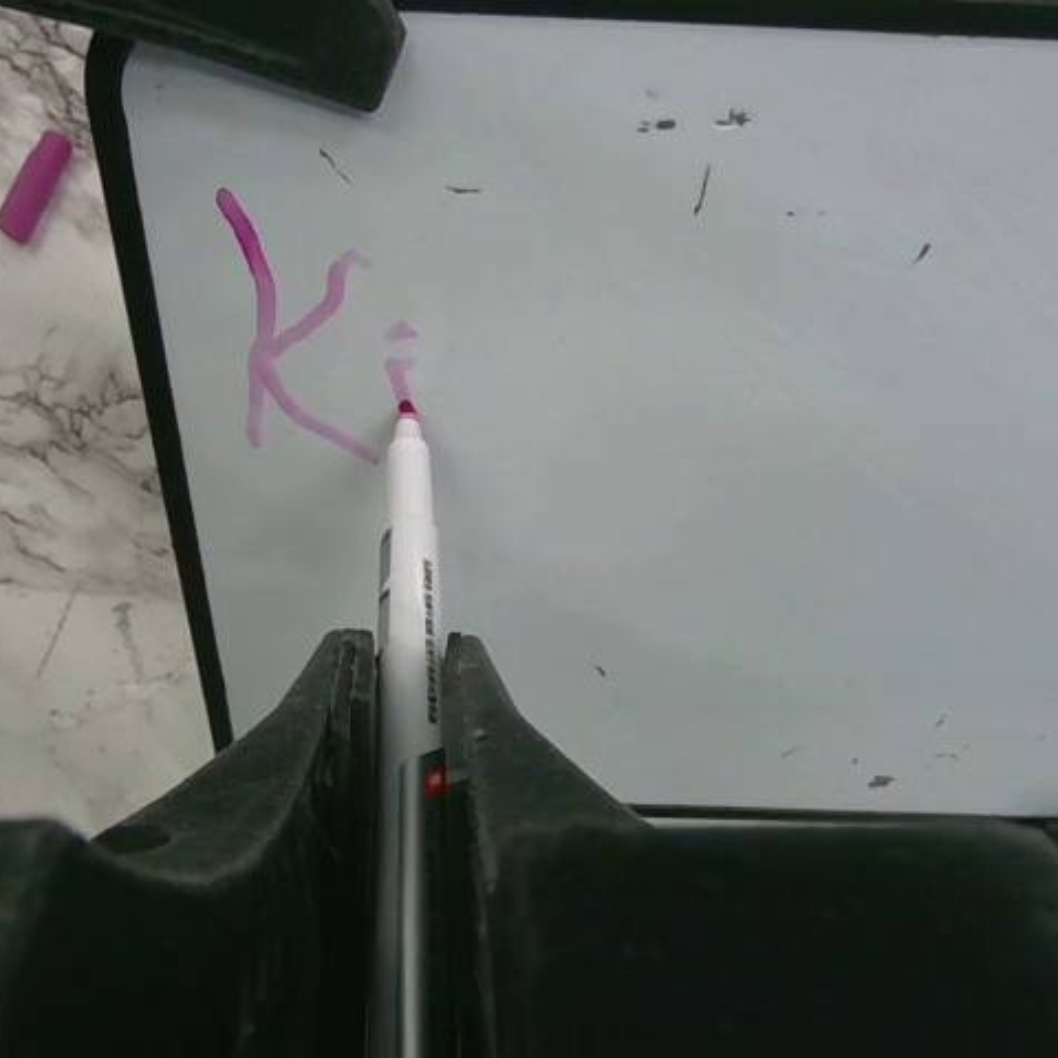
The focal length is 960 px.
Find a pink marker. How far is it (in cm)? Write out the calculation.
Location: (42, 166)
Endpoints: (9, 235), (60, 132)
Size in the image = √((60 - 9)² + (235 - 132)²) = 115 px
Physical size ≈ 4.2 cm
Depth = focal length · physical size / size in the image = 960 · 4.2 / 115 = 35.1 cm
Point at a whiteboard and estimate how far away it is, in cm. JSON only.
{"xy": [887, 314], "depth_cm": 17.6}
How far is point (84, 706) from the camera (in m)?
0.296
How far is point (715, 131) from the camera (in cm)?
15.6
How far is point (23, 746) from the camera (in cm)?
29.3
